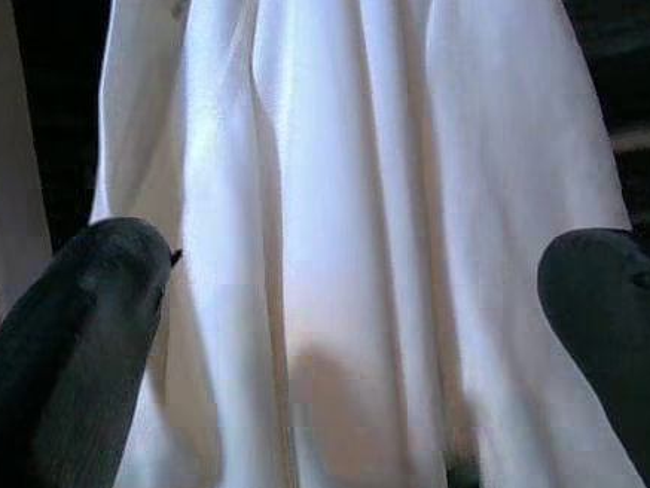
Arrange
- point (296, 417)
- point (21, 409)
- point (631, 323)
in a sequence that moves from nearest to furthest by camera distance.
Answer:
point (21, 409) < point (631, 323) < point (296, 417)

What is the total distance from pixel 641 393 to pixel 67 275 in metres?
0.08

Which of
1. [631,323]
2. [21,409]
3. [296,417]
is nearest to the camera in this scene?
[21,409]

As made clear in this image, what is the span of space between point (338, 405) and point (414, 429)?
0.02 meters

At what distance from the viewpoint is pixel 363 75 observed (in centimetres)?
14.8

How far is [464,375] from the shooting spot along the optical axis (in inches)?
5.65

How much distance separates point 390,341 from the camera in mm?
138

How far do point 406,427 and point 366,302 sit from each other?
29mm

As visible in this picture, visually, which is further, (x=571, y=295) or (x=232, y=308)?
(x=232, y=308)

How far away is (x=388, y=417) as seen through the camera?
13.7 cm

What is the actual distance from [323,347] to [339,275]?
0.02 meters

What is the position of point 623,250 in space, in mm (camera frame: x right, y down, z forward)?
(41, 1, 83)

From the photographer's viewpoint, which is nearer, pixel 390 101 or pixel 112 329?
pixel 112 329

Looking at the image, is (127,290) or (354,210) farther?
(354,210)

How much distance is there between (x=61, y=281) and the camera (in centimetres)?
7.3

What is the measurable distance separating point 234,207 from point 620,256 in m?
0.09

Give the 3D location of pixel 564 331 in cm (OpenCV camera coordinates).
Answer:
(3.9, 1.4, 10.0)

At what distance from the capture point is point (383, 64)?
14.8 centimetres

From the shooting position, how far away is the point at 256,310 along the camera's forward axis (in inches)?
5.34

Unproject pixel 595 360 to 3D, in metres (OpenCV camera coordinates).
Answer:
(0.040, 0.017, 0.091)

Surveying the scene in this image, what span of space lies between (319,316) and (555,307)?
0.05 m

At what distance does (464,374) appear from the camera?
0.14m

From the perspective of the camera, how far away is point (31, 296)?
0.232 ft
